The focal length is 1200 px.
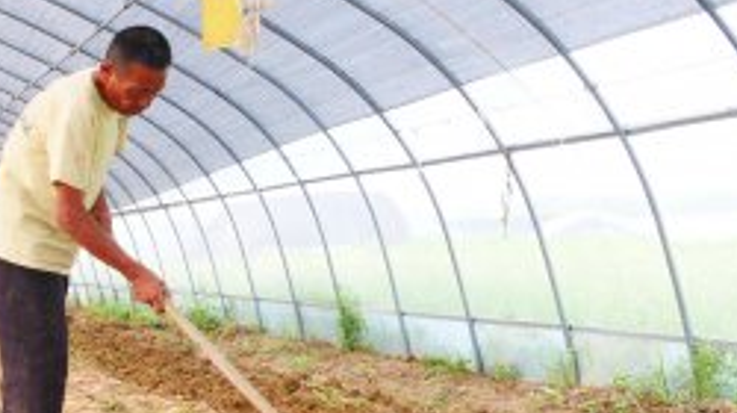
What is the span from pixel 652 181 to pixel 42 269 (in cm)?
612

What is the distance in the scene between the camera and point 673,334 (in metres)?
9.76

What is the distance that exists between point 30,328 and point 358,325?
1069 centimetres

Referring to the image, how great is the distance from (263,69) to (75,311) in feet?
46.1

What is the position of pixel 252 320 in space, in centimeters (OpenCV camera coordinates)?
(-190, 186, 1955)

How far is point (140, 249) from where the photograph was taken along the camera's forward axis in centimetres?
2601

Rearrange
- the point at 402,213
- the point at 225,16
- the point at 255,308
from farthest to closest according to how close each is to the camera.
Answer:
the point at 255,308
the point at 402,213
the point at 225,16

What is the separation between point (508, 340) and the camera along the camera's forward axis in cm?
1200

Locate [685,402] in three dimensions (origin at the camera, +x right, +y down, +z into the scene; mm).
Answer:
(2374, 1473, 9021)

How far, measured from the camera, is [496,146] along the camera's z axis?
11403 millimetres

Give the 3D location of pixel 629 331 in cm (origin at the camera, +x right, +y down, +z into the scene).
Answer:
(221, 107, 1024)

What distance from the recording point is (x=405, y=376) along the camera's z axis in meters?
12.3

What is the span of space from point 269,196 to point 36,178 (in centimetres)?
1288

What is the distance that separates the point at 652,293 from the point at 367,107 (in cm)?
425

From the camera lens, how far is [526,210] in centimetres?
1135

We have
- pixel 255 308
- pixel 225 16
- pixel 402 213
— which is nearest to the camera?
pixel 225 16

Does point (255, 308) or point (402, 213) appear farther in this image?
point (255, 308)

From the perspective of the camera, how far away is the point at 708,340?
9.35 m

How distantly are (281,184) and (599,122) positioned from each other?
776 centimetres

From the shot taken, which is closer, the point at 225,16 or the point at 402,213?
the point at 225,16

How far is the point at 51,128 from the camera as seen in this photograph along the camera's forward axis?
4551 millimetres

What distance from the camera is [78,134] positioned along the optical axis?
451 centimetres
